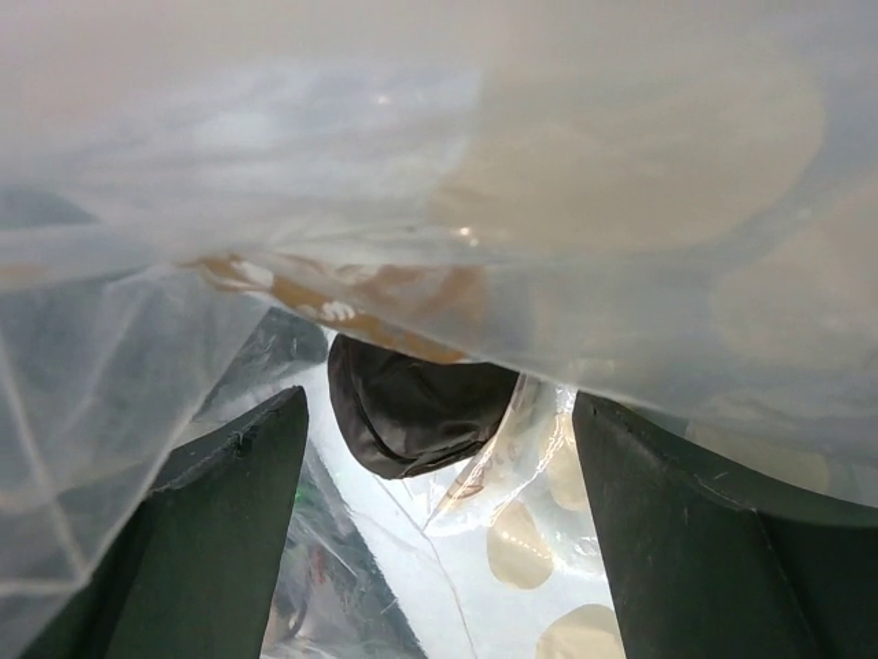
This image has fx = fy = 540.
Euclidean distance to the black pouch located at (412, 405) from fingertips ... 1.8cm
